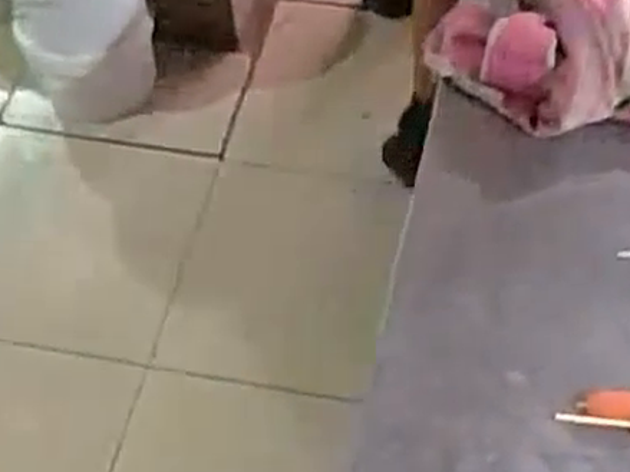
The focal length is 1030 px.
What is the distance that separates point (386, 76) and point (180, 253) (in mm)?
476

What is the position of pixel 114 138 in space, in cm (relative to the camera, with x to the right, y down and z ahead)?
(-35.5, -17.3, 187.1)

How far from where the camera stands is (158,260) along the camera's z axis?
175.0 centimetres

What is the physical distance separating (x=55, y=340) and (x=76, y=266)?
146 millimetres

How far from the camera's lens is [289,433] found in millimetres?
1536

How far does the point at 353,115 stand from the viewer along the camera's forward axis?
1.818 metres

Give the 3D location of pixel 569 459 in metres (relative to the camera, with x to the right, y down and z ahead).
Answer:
(0.145, 0.128, 0.581)

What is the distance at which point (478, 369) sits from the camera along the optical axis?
61.9 centimetres

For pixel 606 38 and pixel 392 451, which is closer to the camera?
pixel 392 451

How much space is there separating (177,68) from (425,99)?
127.9 centimetres

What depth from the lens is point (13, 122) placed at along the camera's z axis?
74.98 inches

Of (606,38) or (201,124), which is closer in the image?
(606,38)

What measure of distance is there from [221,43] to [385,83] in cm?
33.0

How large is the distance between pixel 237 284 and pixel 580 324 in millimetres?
1112

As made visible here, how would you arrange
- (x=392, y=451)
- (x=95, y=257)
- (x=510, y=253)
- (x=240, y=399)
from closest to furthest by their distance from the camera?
(x=392, y=451)
(x=510, y=253)
(x=240, y=399)
(x=95, y=257)

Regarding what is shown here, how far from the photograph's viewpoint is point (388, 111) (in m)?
1.805

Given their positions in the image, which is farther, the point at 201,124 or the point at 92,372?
the point at 201,124

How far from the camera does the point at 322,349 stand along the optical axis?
62.90 inches

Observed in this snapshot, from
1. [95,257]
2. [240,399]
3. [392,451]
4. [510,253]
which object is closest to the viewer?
[392,451]

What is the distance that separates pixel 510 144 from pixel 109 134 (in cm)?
127.4

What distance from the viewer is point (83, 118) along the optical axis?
1.885 metres

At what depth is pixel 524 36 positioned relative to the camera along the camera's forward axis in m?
0.699

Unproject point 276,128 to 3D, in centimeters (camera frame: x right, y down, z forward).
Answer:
(-6.8, -19.0, 183.9)
